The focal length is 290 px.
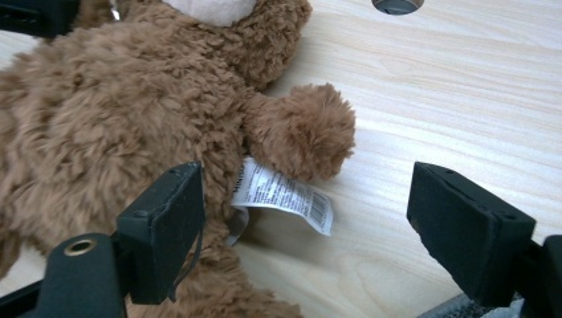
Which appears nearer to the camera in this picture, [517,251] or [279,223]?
[517,251]

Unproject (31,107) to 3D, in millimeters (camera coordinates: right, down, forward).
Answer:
(-120, -24, 137)

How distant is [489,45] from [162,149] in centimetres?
27.4

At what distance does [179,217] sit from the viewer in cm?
7.8

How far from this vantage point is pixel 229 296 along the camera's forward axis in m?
0.14

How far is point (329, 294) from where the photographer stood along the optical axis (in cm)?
17.5

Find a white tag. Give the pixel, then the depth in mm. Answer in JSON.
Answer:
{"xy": [285, 195], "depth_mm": 174}

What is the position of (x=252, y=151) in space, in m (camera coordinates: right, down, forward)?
(-0.018, -0.004, 0.184)

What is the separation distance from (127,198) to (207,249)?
0.05 meters

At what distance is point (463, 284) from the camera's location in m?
0.07

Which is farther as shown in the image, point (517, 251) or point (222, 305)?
point (222, 305)

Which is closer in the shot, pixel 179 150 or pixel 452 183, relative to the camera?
pixel 452 183

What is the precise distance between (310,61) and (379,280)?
0.618ft

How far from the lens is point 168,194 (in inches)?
2.99

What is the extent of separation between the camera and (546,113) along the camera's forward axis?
0.21 m

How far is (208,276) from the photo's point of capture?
0.14 meters

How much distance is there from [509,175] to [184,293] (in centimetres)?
21.4

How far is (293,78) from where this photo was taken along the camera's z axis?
25.7 cm
